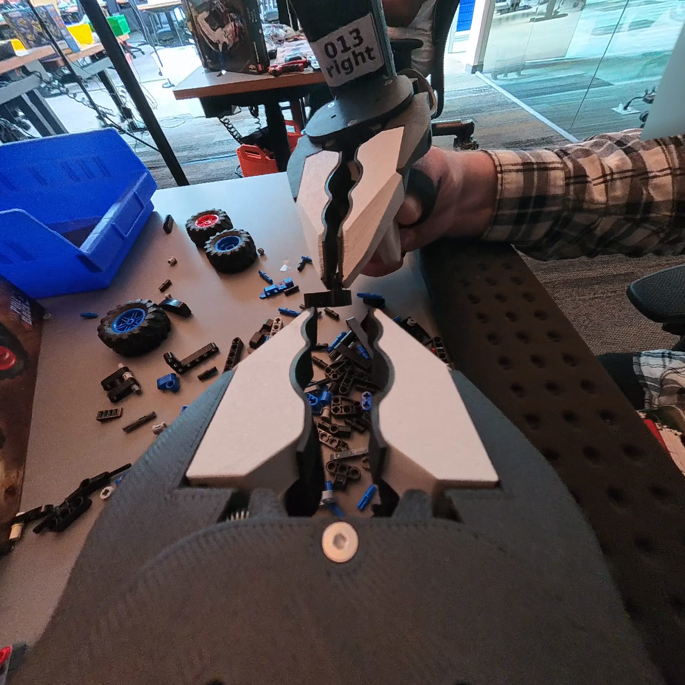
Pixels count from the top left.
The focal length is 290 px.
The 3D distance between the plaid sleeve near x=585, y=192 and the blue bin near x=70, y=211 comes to 660mm.
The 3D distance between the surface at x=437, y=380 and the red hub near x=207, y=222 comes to 382mm.
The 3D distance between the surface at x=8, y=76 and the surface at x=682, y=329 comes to 3216mm.
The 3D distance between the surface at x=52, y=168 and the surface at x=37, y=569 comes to 491mm.
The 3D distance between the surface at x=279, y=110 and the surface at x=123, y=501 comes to 1633mm.
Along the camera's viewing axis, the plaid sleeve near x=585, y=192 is 255mm out.
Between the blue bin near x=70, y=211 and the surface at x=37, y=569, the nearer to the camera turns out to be the surface at x=37, y=569.
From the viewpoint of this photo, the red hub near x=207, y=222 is 368mm away.
